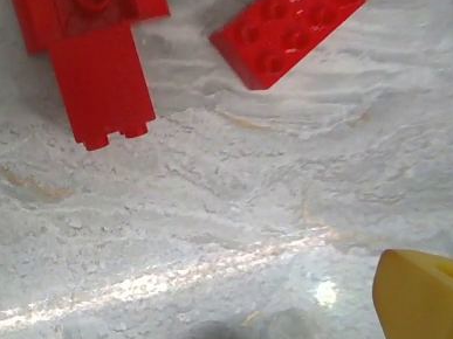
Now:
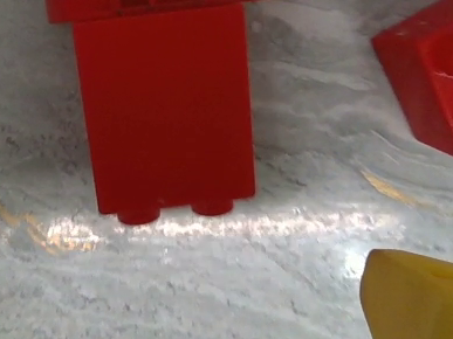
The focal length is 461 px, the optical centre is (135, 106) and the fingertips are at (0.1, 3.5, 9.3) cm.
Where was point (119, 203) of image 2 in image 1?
[84, 134]
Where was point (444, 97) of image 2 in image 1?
[245, 57]
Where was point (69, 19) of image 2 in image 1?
[40, 47]
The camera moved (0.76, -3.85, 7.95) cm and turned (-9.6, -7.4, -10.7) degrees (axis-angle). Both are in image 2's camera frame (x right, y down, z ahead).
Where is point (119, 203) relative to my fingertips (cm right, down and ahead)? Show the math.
In image 1: (84, 134)
Lens distortion: small
Without the rotation = (84, 134) rotated by (9.6, 7.4, 10.7) degrees = (146, 53)
Shift in y = 53 - 203 = -150 px
Pixels from centre = 53 - 106 = -53 px
Depth = (focal length × move down - pixels from centre × move ahead) / shift = (461 × (-3.85) - (-53) × 7.95) / (-150) = (-1774.85 - (-421.35)) / (-150) = -1353.5 / (-150) = 9.0 cm
Right of the camera = (x - centre x) × depth / focal length = (119 - 135) × 9.0 / 461 = -0.3 cm
Down from the camera = (y - centre y) × depth / focal length = (203 - 106) × 9.0 / 461 = 1.9 cm
From the fingertips = (right, down, depth) - fingertips = (-0.3, 1.9, 9.0) - (0.1, 3.5, 9.3) = (-0.4, -1.6, -0.3) cm
Between the fingers? maybe
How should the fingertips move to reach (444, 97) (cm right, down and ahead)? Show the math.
In image 1: (245, 57)
Lens distortion: small
Without the rotation = (245, 57) rotated by (9.6, 7.4, 10.7) degrees = (330, 2)
Shift in x = 330 - 444 = -114 px
Pixels from centre = 330 - 135 = 195 px
Depth = (focal length × move right - pixels from centre × move ahead) / shift = (461 × 0.76 - 195 × 7.95) / (-114) = (350.36 - 1550.25) / (-114) = -1199.89 / (-114) = 10.5 cm
Right of the camera = (x - centre x) × depth / focal length = (444 - 135) × 10.5 / 461 = 7.0 cm
Down from the camera = (y - centre y) × depth / focal length = (97 - 106) × 10.5 / 461 = -0.2 cm
From the fingertips = (right, down, depth) - fingertips = (7.0, -0.2, 10.5) - (0.1, 3.5, 9.3) = (6.9, -3.7, 1.2) cm
Between the fingers? no
